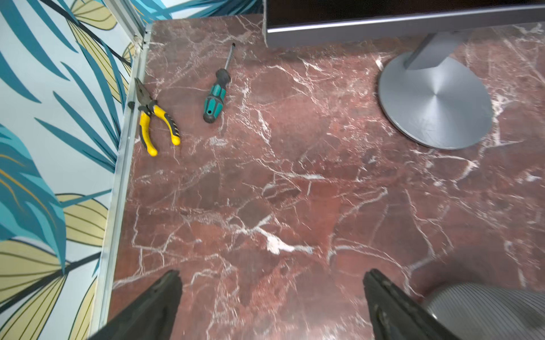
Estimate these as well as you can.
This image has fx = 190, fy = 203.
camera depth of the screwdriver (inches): 12.7
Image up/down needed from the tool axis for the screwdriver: up
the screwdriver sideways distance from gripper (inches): left by 3.7
